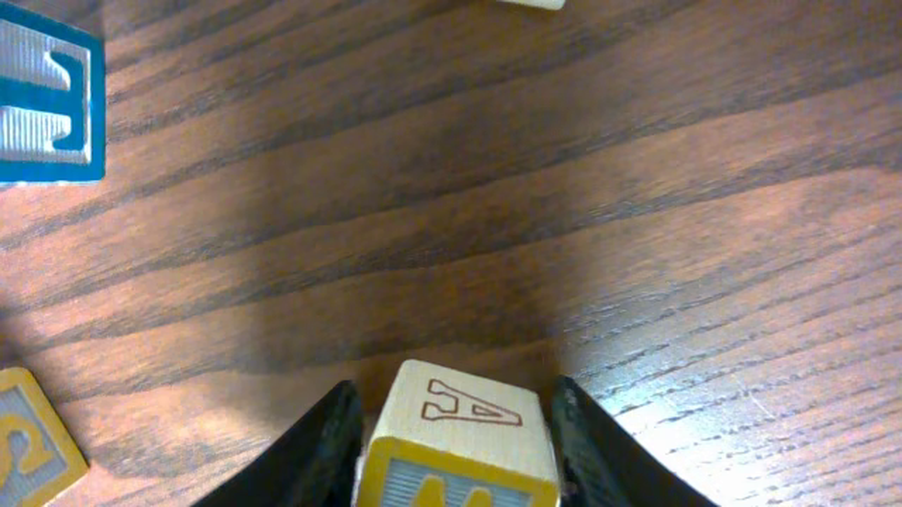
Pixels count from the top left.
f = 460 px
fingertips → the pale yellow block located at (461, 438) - 1.9 centimetres.
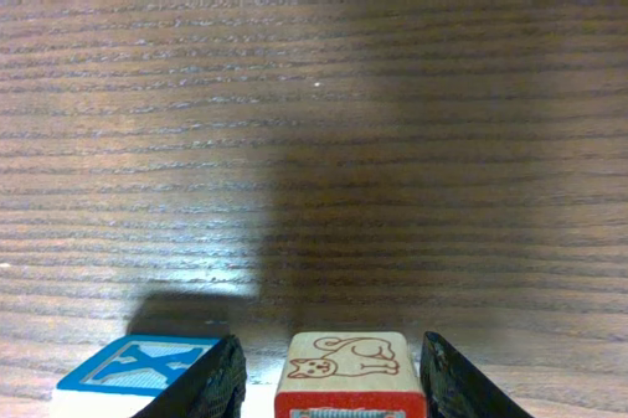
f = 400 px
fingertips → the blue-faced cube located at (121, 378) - 4.5 centimetres.
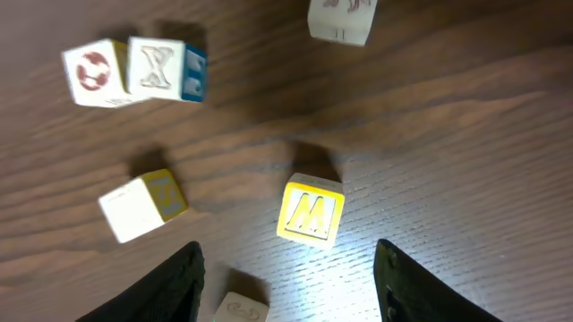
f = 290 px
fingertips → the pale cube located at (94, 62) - 14.6 centimetres.
